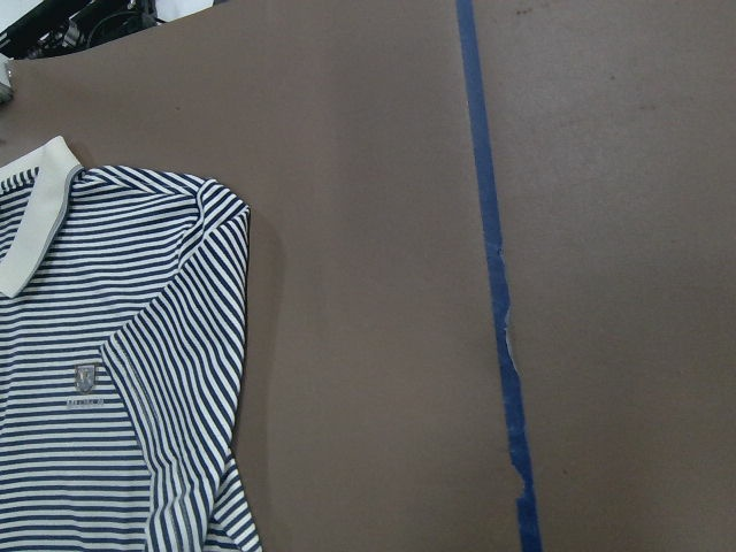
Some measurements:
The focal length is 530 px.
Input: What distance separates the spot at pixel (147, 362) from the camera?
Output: 35.7 cm
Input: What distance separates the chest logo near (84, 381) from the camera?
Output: 36.9 cm
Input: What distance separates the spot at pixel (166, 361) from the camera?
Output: 35.3 cm
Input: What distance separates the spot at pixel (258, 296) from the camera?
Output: 34.5 cm
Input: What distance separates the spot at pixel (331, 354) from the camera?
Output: 32.0 cm
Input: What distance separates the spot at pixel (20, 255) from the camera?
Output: 40.2 cm
